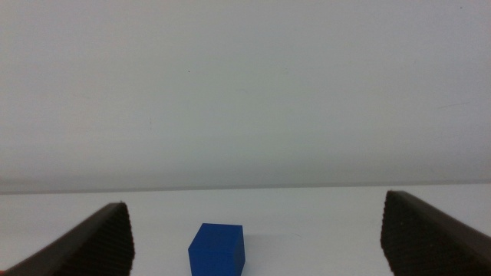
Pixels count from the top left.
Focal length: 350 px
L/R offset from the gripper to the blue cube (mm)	36 to the left
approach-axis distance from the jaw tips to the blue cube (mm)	213
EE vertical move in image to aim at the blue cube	down
